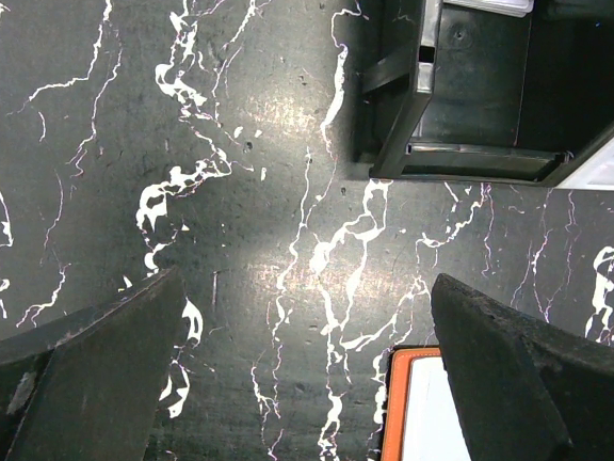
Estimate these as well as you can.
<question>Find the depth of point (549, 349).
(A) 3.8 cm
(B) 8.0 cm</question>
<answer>B</answer>
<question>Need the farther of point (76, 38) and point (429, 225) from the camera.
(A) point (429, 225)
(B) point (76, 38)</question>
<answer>A</answer>
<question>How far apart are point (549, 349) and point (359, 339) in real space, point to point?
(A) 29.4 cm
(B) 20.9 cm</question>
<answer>B</answer>
